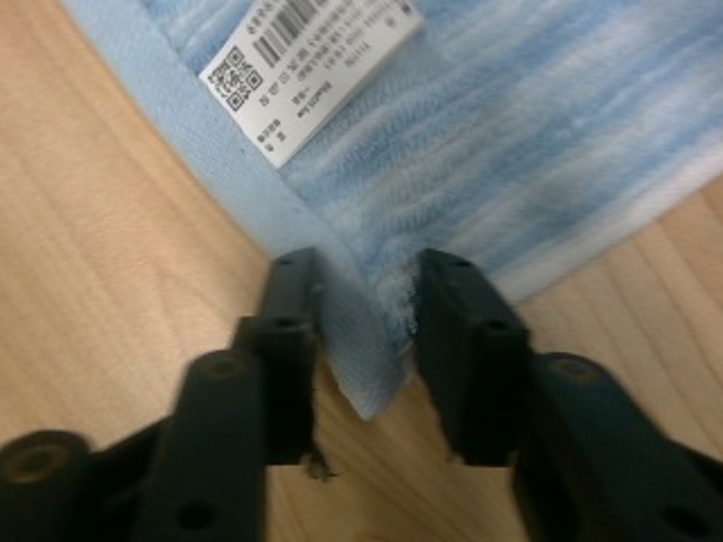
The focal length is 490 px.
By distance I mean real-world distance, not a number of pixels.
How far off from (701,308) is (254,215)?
0.11 m

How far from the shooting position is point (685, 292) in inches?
4.73

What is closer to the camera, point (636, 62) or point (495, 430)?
point (495, 430)

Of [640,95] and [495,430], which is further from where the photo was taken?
[640,95]

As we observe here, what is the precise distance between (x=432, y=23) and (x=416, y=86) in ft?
0.04

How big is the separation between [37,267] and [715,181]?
0.15 meters

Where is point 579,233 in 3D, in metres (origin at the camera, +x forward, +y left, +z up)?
(0.116, -0.049, 0.009)

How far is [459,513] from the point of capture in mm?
119

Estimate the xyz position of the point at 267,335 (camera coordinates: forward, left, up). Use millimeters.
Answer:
(70, 14, -9)

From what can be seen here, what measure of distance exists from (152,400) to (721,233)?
137 mm

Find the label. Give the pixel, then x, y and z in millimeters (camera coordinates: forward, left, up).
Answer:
(312, 62), at (106, 11, 45)

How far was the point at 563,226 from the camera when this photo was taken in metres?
0.12

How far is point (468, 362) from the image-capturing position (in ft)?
0.24

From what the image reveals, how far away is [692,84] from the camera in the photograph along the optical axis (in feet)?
0.38

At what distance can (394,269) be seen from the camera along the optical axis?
0.11m

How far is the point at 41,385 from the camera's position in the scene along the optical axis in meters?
0.11

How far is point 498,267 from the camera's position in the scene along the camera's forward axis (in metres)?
0.12

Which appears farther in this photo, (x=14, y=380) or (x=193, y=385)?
(x=14, y=380)
